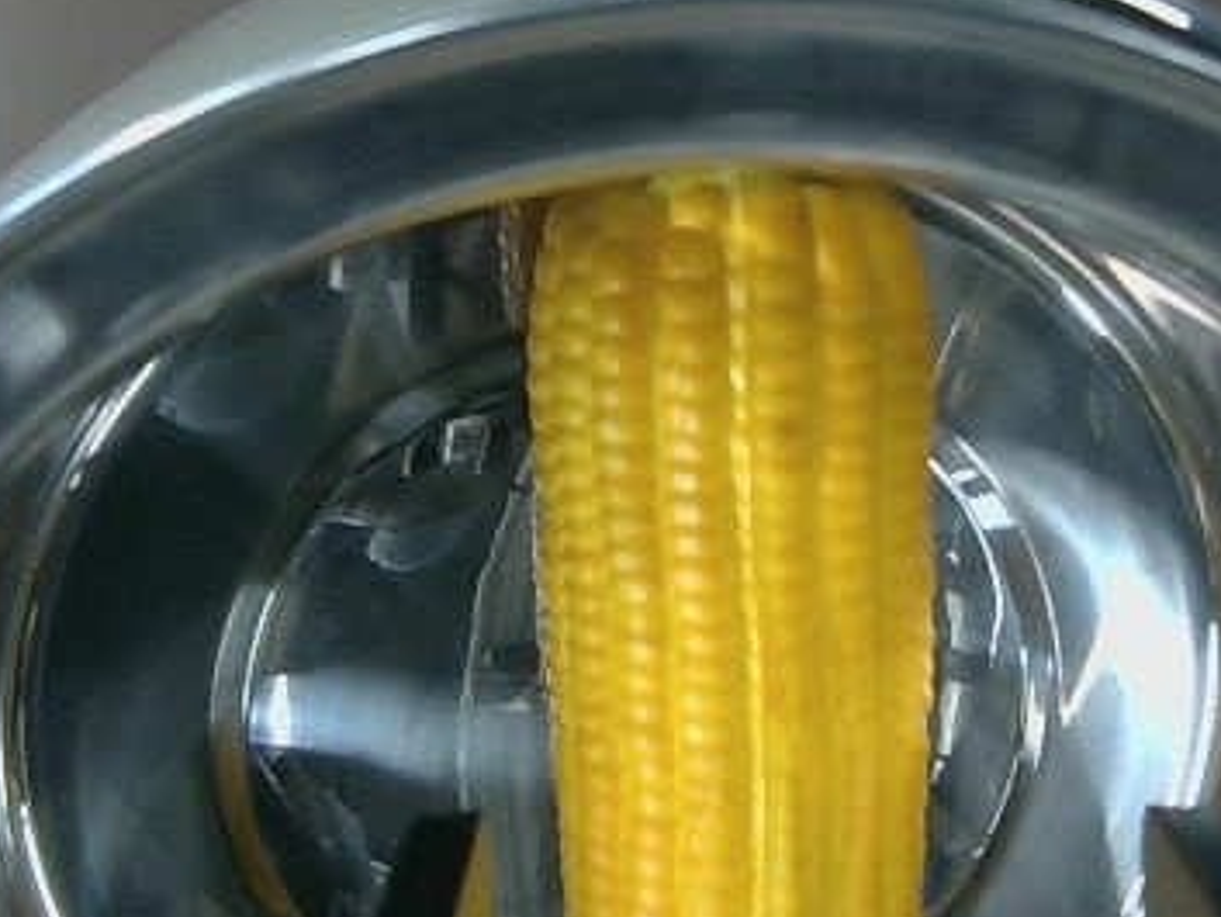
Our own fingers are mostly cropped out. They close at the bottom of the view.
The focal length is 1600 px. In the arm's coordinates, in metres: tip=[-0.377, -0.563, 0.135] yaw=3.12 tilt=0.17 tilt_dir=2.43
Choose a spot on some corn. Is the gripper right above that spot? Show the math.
Corn: pixel (731, 385)
Spot straight below the gripper: (741, 709)
Error right in the image ~ 0.000 m
Error up in the image ~ 0.041 m
Image right, in the arm's axes = (cos(yaw), sin(yaw)) = (cos(3.12), sin(3.12)) = (-1.000, 0.022)
Image up, in the arm's axes = (-sin(yaw), cos(yaw)) = (-0.022, -1.000)
Move = error right * image right + error up * image up = 0.000 * (-1.000, 0.022) + 0.041 * (-0.022, -1.000) = (-0.001, -0.041) m
New position = tip + move = (-0.377, -0.563) + (-0.001, -0.041) = (-0.378, -0.604) m
Distance to move = sqrt((-0.001)**2 + (-0.041)**2) = 0.041 m
Lined up (within 0.02 m)? 0.041 >= 0.02, so no
